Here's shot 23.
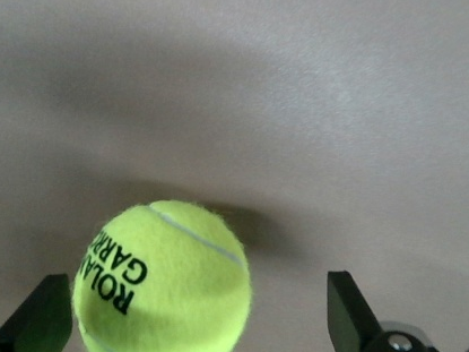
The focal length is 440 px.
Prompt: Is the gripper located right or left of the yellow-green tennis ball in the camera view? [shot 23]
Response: Right

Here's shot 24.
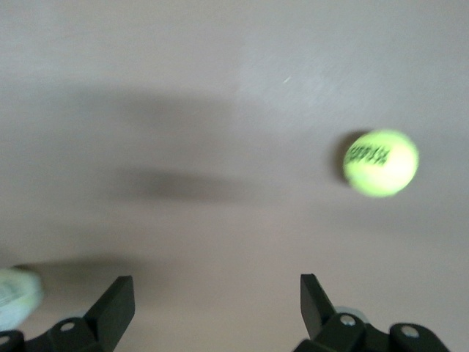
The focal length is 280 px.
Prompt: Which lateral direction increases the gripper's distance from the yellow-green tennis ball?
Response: Left

